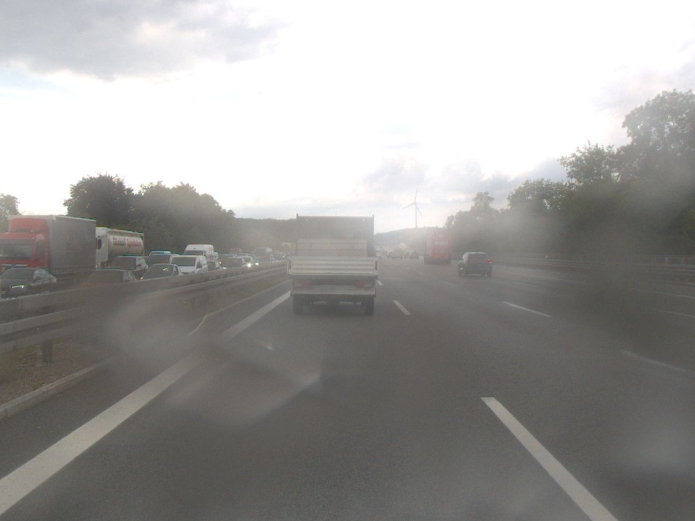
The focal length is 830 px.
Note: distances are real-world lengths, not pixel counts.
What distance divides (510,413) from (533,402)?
559 mm

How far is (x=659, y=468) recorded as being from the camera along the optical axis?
5881 millimetres

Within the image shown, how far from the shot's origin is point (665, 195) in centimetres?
7114

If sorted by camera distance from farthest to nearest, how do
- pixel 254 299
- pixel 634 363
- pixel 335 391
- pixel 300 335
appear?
pixel 254 299 → pixel 300 335 → pixel 634 363 → pixel 335 391

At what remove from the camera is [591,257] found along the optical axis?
6508cm

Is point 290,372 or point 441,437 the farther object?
point 290,372

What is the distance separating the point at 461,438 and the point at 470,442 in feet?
0.70

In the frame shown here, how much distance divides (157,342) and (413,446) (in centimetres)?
749

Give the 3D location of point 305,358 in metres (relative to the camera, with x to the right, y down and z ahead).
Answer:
(-0.59, 1.32, 11.72)

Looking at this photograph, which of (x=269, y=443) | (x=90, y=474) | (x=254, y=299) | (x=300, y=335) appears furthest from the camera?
(x=254, y=299)

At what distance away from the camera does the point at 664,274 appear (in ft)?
155

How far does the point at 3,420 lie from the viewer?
7.37m

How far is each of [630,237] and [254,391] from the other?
226 feet

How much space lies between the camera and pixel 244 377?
32.8 feet

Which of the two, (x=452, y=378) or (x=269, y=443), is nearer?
(x=269, y=443)

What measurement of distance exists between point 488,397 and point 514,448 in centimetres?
224

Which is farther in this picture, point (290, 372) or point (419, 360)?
point (419, 360)

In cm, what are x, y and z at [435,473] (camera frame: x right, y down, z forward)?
(62, 142, 582)

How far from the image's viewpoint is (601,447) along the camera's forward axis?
21.2 feet

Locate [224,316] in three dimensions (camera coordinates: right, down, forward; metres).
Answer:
(-2.81, 1.23, 19.01)

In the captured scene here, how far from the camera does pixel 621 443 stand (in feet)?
21.6

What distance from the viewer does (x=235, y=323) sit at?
57.4 ft

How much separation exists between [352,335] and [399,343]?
155 cm
